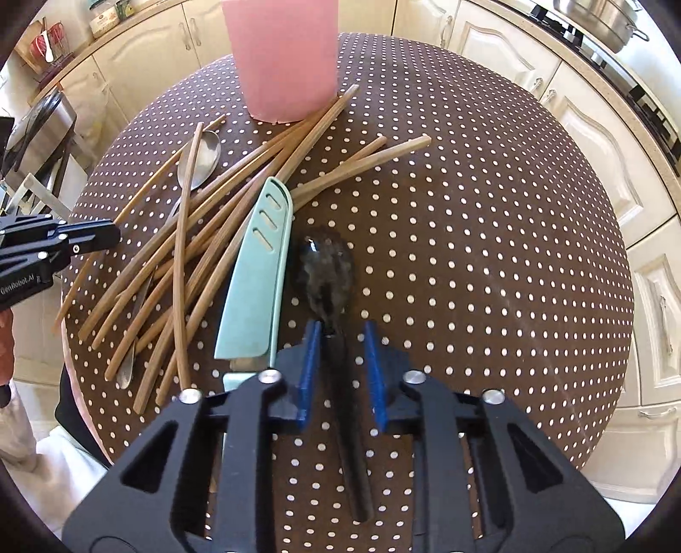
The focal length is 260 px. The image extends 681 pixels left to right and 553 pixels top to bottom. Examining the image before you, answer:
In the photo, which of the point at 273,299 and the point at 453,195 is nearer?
the point at 273,299

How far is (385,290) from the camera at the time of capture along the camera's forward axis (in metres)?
0.14

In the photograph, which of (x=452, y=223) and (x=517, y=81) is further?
(x=517, y=81)

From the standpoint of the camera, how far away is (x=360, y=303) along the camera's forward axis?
0.461 ft

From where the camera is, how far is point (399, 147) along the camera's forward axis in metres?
0.17

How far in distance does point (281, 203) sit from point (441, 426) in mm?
123

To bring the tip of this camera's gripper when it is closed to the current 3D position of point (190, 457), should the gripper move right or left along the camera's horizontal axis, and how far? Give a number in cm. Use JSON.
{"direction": "left", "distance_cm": 3.6}

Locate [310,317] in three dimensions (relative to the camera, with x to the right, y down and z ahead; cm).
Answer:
(-1.7, 2.9, 13.7)

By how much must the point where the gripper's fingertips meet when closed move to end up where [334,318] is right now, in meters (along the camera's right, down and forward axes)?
(-0.005, -0.008, 0.002)

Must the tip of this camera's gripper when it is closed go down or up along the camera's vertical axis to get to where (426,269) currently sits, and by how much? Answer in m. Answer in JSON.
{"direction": "up", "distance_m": 0.032}

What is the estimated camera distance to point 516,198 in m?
0.17

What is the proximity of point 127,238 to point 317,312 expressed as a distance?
6.14 inches

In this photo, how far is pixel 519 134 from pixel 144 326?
368 mm

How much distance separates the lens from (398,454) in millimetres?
110

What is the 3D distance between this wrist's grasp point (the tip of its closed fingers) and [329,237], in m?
0.05

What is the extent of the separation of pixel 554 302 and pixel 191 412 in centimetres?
21.6

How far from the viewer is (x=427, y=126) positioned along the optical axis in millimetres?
195

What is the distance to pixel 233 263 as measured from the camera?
0.14 m

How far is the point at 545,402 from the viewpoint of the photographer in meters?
0.12

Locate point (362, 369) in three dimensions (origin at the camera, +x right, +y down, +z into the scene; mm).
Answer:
(11, 55, 128)

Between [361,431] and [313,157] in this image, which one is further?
[313,157]

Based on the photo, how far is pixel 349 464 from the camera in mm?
102

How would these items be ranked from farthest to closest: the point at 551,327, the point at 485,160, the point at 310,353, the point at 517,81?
the point at 517,81 → the point at 485,160 → the point at 551,327 → the point at 310,353

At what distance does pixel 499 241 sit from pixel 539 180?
0.10 metres

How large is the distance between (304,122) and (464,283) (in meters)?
0.16

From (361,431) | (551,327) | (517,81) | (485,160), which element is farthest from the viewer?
(517,81)

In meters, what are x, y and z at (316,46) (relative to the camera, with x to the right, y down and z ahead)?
(-0.018, -0.153, 0.138)
